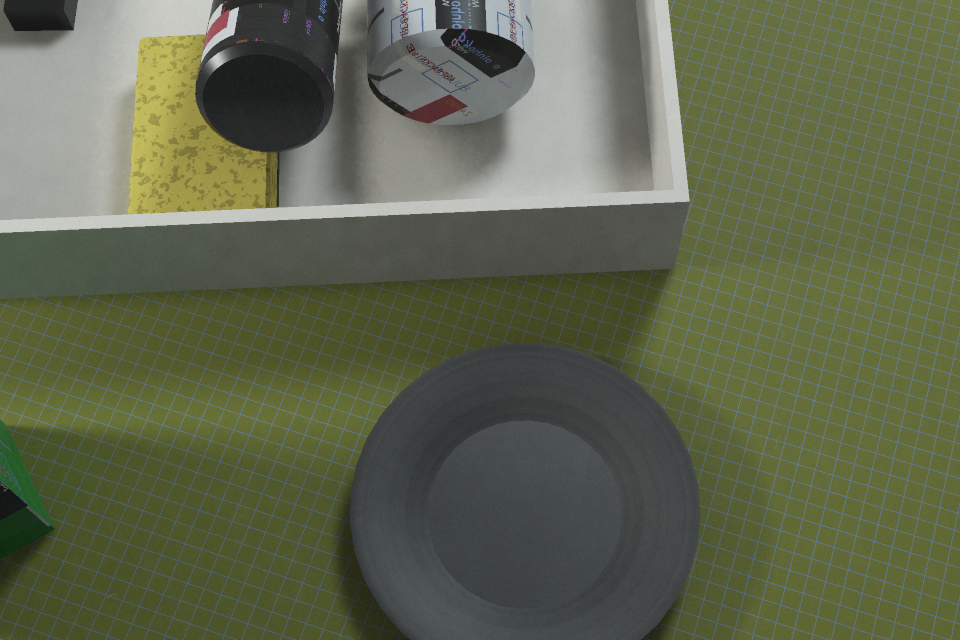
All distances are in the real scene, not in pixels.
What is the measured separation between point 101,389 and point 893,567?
40.6 centimetres

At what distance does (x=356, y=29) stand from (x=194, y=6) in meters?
0.096

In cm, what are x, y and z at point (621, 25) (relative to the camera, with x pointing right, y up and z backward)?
(8.1, 16.8, -81.5)

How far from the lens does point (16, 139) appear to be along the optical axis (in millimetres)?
795

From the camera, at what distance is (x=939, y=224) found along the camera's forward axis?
76.3 centimetres

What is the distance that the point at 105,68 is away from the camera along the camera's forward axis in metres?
0.813

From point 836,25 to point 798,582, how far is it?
1.063 ft

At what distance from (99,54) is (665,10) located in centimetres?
32.3

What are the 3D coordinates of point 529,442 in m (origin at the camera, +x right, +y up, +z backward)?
(0.025, -0.061, -0.716)

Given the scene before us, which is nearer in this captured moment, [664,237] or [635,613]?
[635,613]

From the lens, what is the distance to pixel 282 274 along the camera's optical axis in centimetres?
74.5

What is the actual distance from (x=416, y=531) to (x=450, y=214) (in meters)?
0.155

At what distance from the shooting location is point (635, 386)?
71.2 centimetres

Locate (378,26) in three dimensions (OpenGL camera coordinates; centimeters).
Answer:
(-5.2, 15.1, -73.6)

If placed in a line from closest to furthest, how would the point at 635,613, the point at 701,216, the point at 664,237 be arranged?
the point at 635,613 → the point at 664,237 → the point at 701,216

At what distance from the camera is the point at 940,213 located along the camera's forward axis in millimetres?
766

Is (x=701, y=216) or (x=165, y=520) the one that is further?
(x=701, y=216)

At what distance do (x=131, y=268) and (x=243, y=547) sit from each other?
0.506 ft

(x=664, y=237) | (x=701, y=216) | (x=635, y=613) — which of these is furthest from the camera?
(x=701, y=216)

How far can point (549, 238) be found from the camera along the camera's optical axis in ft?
2.358

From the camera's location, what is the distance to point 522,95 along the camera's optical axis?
0.764 m

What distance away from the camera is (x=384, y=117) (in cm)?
79.5
